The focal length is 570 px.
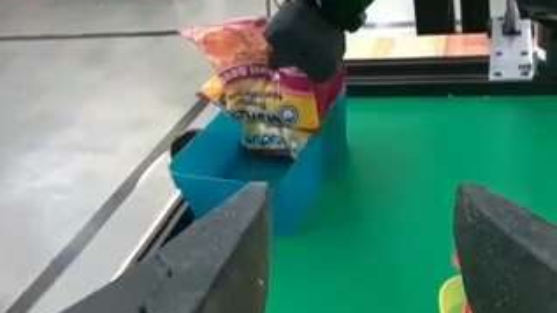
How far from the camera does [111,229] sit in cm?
205.1

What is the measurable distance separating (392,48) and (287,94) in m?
0.316

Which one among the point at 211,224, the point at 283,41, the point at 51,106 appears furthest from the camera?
the point at 51,106

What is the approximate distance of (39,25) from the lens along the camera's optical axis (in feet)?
13.812

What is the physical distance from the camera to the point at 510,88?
2.123 ft

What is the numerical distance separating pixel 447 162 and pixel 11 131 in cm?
273.7

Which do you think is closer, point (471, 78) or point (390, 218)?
point (390, 218)

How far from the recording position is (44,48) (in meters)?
3.783

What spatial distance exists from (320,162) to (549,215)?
0.215m

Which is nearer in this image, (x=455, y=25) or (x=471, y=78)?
(x=471, y=78)

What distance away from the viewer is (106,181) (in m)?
2.318

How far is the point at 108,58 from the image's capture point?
339.1 centimetres

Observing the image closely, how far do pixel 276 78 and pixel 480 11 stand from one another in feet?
2.154

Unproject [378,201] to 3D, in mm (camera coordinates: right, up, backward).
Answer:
(97, -42, -549)

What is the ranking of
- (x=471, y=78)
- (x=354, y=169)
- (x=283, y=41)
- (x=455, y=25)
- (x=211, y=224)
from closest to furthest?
(x=211, y=224) → (x=283, y=41) → (x=354, y=169) → (x=471, y=78) → (x=455, y=25)

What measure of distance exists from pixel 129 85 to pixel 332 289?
272.4cm

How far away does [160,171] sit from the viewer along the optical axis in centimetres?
228.8

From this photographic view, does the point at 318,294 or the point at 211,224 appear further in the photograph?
the point at 318,294

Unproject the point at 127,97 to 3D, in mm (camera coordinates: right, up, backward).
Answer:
(-756, 302, -2908)

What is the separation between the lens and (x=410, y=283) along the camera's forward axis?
1.506ft

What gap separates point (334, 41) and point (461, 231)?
0.337 metres

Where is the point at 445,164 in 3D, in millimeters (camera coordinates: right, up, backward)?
(170, -8, -572)

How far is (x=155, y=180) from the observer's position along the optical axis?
224.7cm
